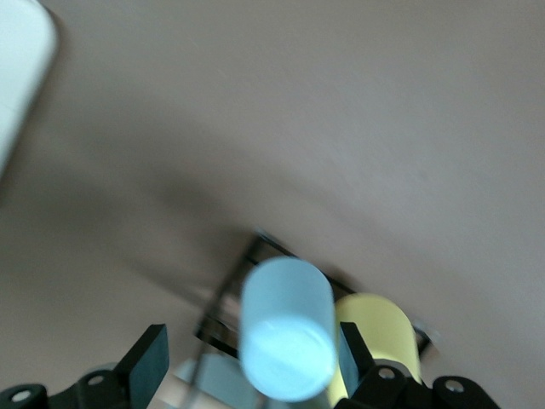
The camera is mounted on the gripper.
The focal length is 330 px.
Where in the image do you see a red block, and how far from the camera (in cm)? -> I can't find the red block in this picture.
Pixel (214,119): more than 80 centimeters from the lens or not? Answer yes or no. -> no
Do you have the light blue cup in sight? Answer yes or no. -> yes
Need depth of pixel (290,232) from the camera. -> 34.7 centimeters
For this image, determine the depth of the yellow cup. -> 24.0 centimeters
